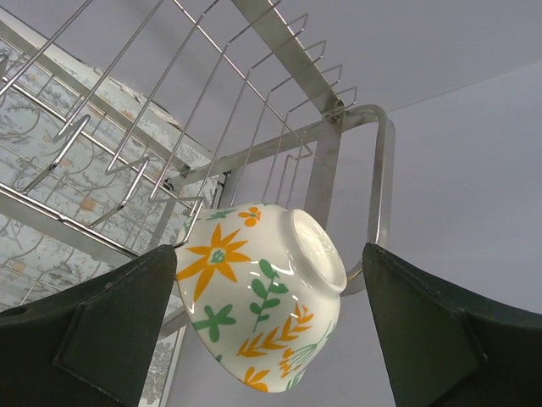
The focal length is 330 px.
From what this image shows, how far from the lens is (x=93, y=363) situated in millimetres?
81

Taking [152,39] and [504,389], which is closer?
[504,389]

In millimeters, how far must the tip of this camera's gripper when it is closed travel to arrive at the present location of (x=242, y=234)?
27

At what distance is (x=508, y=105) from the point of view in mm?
404

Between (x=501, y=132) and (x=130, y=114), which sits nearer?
(x=501, y=132)

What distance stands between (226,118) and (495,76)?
426 millimetres

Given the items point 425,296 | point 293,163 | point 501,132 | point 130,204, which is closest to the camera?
point 425,296

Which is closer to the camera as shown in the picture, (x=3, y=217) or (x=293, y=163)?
(x=3, y=217)

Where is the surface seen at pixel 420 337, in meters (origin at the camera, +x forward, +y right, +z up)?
(0.090, 0.041, -0.035)

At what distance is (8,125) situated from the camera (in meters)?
0.434

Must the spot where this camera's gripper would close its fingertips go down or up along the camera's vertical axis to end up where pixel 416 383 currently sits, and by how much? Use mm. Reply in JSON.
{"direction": "down", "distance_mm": 31}

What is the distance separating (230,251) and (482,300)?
0.364 feet

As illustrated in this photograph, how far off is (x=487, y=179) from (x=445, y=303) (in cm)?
37.1

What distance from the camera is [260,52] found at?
476 mm

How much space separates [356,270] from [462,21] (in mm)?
336

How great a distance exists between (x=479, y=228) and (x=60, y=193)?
1.775 feet

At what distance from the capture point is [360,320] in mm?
414

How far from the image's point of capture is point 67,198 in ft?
1.548

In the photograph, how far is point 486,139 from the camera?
1.322 ft

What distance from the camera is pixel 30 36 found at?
1.559 feet

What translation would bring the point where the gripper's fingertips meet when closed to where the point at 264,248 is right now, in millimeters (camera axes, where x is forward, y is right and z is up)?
(18, -2, -2)

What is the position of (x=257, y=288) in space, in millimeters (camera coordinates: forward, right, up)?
(158, -7, -39)

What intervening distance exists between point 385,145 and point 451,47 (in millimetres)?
223

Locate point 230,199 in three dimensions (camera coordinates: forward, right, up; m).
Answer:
(0.704, -0.086, 0.016)

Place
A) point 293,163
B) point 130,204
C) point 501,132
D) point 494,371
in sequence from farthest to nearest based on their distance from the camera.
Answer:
point 293,163
point 130,204
point 501,132
point 494,371

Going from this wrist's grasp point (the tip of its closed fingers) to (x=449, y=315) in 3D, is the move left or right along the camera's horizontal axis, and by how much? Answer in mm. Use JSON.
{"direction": "right", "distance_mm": 42}

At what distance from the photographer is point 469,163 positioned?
1.329 ft
